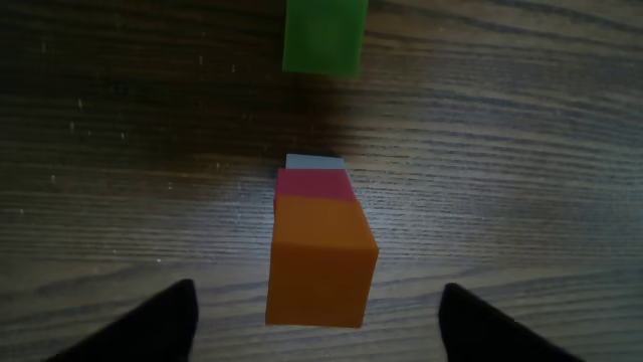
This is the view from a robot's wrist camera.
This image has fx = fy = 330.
How wide does the orange cube at (325,251) measure, in millimeters? No need to be exact. about 26 mm
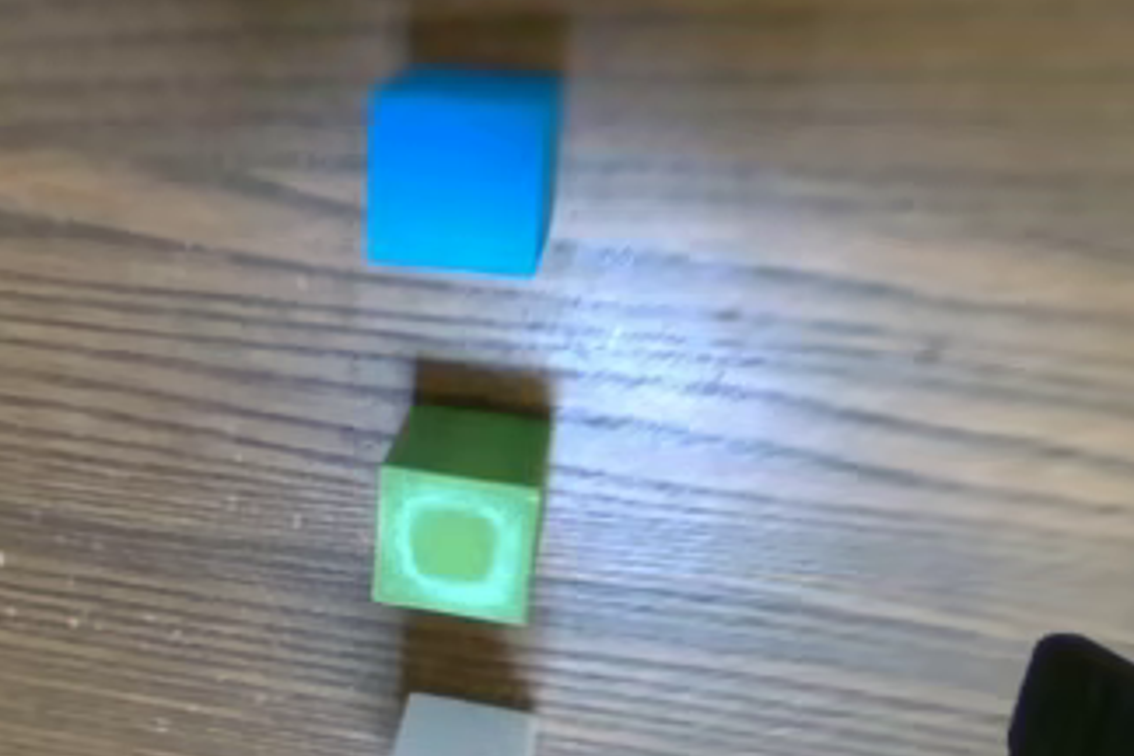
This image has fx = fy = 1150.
How wide does the green cube at (460,477) measure, in millimeters? No need to be exact. about 26 mm
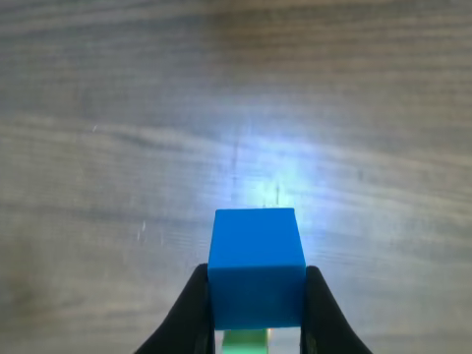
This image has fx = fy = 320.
How wide does the small blue cube measure, in millimeters? No need to be exact. about 25 mm
